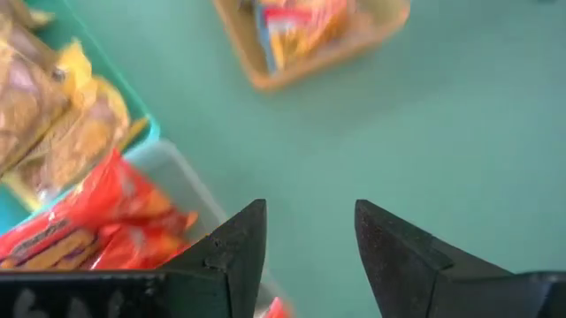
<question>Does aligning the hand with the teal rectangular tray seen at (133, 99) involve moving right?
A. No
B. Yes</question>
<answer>A</answer>
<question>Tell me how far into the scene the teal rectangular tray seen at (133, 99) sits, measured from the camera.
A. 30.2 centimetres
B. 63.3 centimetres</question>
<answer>A</answer>
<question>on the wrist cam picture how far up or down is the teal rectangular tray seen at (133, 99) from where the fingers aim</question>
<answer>up: 1.5 centimetres</answer>
